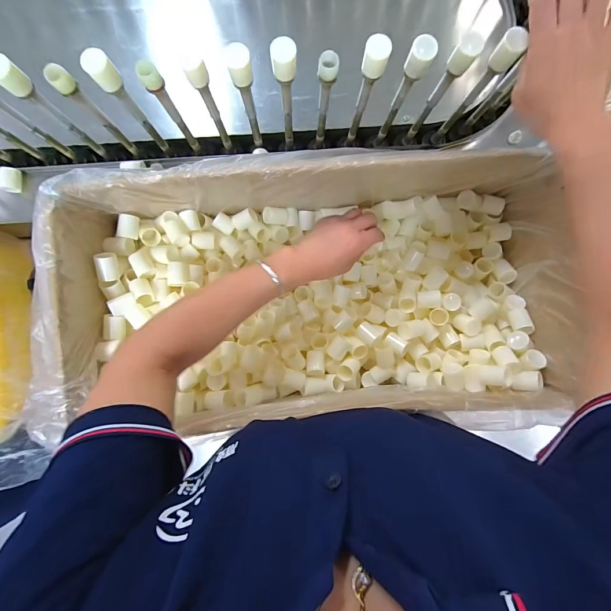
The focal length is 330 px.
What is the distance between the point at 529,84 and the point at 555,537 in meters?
0.404

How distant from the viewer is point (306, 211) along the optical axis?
0.573m

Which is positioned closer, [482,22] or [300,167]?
[300,167]

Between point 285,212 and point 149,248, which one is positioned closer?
point 149,248

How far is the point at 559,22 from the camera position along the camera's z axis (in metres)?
0.320

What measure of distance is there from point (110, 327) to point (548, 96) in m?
0.578

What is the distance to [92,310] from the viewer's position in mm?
437

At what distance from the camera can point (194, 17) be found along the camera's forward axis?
67.3cm

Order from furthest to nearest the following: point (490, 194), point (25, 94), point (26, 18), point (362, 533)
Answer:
point (26, 18), point (490, 194), point (25, 94), point (362, 533)

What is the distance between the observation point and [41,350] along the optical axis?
40.0 cm

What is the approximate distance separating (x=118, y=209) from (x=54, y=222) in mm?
95

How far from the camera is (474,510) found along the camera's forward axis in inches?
7.98

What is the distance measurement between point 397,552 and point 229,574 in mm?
90

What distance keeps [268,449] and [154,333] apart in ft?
0.553

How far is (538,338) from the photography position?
47.7 centimetres

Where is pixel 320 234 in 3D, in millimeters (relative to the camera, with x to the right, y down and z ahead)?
(20, -93, 435)

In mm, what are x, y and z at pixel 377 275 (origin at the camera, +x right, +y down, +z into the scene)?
(120, -51, 558)

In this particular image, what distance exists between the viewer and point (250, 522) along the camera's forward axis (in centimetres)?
20.0

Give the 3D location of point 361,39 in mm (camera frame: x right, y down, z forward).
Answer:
(126, -600, 754)

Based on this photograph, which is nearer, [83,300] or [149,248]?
[83,300]

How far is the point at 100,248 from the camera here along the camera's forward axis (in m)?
0.464

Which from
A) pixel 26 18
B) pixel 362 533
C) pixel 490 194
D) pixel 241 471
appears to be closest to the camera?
pixel 362 533

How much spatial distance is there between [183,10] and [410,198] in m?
0.592
